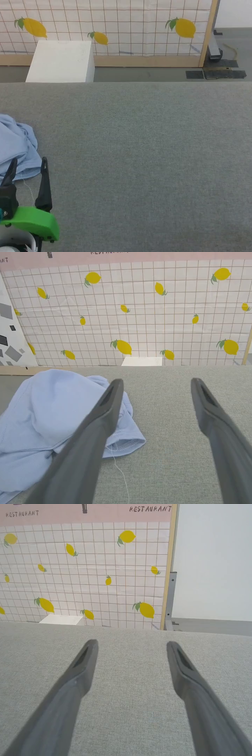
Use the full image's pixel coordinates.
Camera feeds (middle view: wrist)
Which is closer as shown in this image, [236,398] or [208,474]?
[208,474]

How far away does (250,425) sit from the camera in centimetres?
24.8

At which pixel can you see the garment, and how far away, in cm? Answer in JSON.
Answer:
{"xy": [38, 427], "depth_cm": 25.4}

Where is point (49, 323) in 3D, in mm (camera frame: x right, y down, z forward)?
(-421, -306, 998)

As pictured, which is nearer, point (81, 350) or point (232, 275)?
point (232, 275)

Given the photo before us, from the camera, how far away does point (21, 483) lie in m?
0.233

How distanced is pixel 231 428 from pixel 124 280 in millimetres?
873

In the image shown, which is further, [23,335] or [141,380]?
[23,335]

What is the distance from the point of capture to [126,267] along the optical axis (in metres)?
0.760

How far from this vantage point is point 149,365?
0.924m

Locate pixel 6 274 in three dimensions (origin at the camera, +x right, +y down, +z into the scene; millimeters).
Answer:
(-596, -516, 890)

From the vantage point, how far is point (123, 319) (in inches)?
35.39

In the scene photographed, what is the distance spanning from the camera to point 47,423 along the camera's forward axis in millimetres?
252

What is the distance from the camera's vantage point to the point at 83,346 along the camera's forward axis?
1.043 meters

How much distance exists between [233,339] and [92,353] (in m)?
0.800

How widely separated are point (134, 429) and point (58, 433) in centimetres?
10.6

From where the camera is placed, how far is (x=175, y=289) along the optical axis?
764mm

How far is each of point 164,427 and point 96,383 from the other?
0.138 meters
